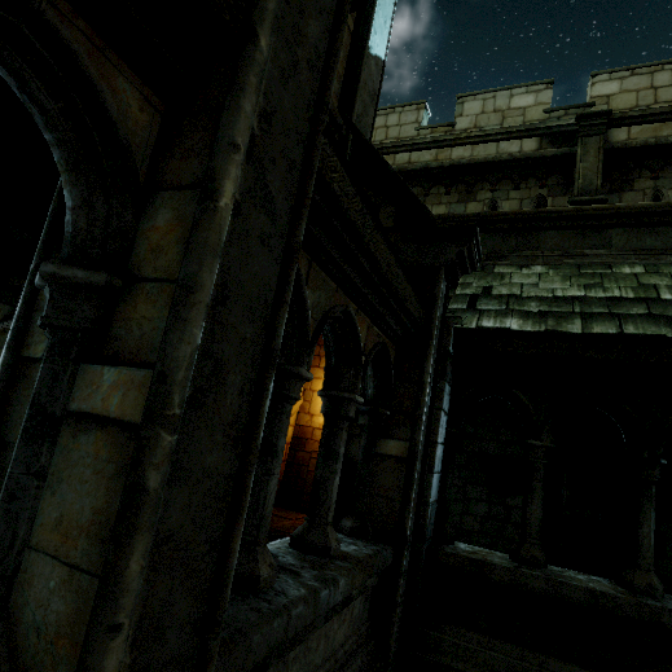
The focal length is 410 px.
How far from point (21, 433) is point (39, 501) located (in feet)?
0.71

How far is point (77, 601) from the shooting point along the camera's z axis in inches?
42.6

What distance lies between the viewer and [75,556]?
3.70ft

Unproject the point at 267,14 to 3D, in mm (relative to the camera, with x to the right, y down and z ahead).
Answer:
(-221, -1042, 1440)

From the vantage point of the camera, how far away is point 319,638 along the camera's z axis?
8.93 ft

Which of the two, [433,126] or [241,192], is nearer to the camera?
[241,192]

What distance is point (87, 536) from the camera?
1133 millimetres

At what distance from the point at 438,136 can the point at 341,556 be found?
34.2 feet

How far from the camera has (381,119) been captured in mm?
11751

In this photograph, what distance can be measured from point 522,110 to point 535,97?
16.0 inches

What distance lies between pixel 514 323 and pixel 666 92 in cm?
835

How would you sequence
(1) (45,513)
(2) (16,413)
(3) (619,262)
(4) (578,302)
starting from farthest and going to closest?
(3) (619,262) → (4) (578,302) → (2) (16,413) → (1) (45,513)

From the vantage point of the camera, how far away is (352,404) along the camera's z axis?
133 inches

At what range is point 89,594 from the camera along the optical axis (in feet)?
3.52

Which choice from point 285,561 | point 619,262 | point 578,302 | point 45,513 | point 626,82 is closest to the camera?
point 45,513

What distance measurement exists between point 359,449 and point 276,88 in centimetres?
335

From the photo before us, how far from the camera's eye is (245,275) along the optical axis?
1436mm

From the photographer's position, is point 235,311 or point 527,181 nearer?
point 235,311

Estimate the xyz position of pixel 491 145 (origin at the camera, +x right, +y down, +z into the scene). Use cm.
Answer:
(375, -453, 1020)

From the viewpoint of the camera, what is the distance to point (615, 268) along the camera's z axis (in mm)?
5116

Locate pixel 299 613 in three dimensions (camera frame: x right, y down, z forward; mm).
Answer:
(-191, 1477, 2107)

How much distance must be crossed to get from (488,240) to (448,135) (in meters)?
5.48

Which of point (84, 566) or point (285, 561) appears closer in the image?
point (84, 566)
